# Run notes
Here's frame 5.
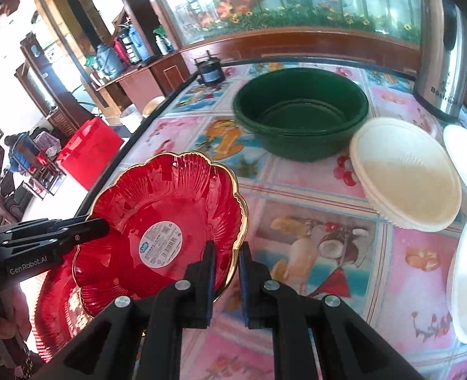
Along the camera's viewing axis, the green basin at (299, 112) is 0.28m out.
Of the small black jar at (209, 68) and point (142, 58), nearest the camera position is the small black jar at (209, 68).
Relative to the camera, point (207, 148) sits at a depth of 0.29m.
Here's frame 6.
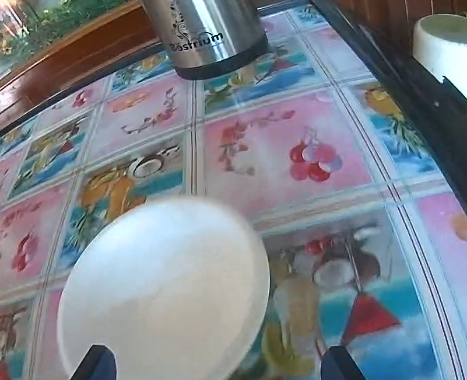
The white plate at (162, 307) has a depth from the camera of 0.21m.
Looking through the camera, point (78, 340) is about 0.18m away.
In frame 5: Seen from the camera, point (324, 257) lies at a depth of 0.16m.
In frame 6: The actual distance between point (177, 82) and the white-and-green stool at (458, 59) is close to 0.81m.
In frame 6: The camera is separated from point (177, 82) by 0.44m.
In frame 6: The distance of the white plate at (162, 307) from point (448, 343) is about 0.17m.
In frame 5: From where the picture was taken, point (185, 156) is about 0.17m away.
